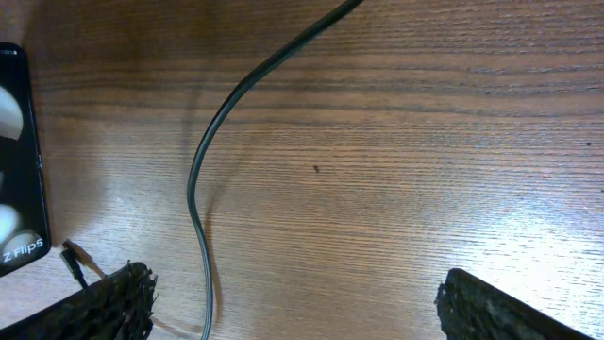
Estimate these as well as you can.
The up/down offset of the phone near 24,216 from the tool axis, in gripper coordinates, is 5.5 centimetres down.
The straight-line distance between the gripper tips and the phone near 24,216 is 24.4 centimetres.
